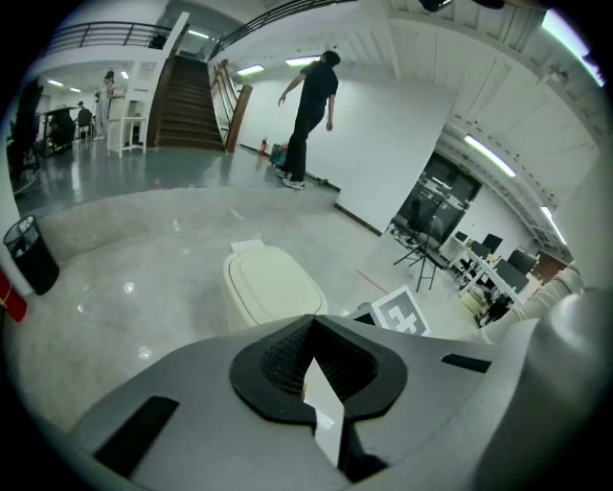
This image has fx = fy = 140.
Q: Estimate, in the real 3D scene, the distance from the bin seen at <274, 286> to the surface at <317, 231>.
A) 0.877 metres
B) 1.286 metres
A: B
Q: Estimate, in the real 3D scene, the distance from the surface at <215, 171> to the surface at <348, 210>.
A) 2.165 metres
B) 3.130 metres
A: A
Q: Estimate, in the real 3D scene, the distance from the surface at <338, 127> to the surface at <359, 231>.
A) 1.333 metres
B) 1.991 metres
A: B
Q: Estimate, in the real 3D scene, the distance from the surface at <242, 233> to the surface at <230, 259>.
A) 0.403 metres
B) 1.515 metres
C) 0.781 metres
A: C
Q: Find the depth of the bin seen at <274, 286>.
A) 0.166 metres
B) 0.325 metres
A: B
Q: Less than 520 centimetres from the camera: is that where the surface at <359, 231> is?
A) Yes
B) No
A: A
